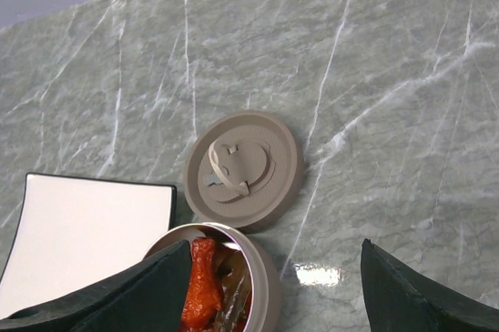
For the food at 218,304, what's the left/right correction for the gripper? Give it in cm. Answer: Roughly 4.6 centimetres to the left.
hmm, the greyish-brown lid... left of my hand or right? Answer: Easy: left.
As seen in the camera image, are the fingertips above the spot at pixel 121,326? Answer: Yes.
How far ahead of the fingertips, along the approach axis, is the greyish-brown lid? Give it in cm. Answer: 14.9 centimetres ahead.
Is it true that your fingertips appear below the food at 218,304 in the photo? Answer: No.
